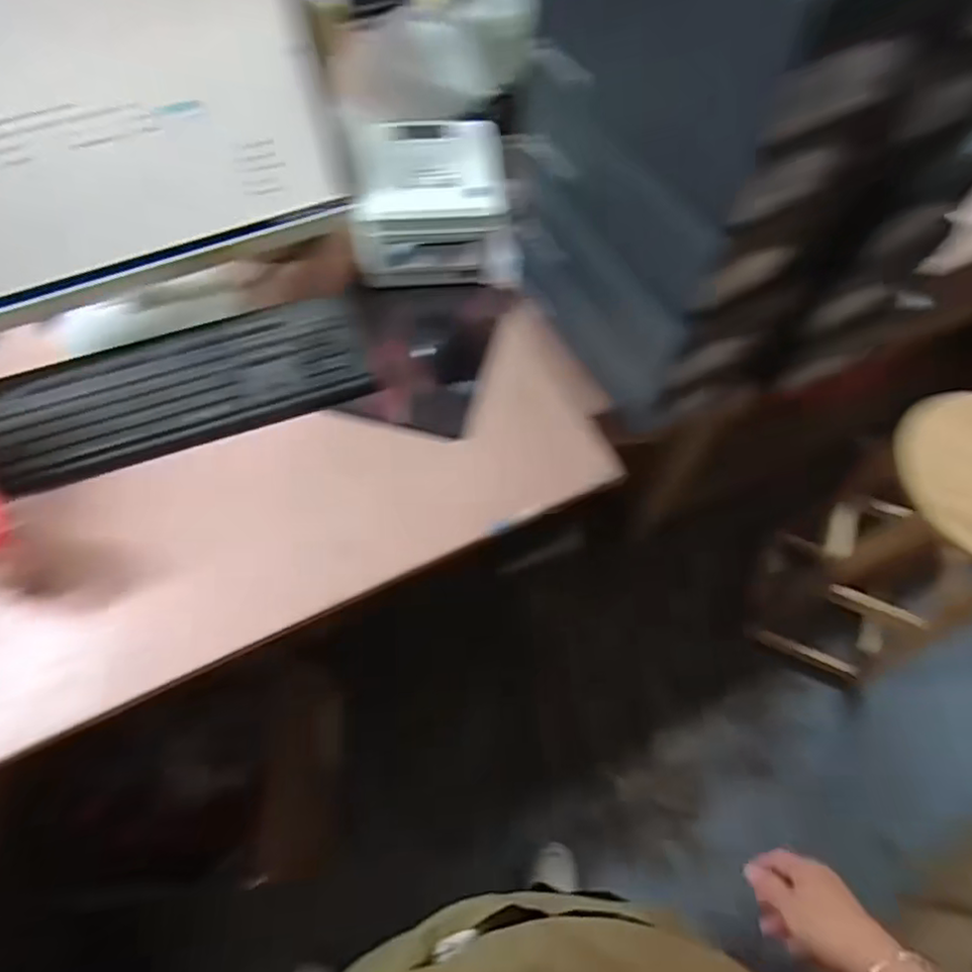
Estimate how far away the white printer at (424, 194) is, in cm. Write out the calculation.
Opposite edges: (351, 206), (511, 205)
Real span ≈ 20.5 cm
Apparent span = √((511 − 351)² + (206 − 205)²) = 160 px
Focal length ≈ 630 px
Depth = focal length × real span / apparent span = 630 × 20.5 / 160 = 80.7 cm
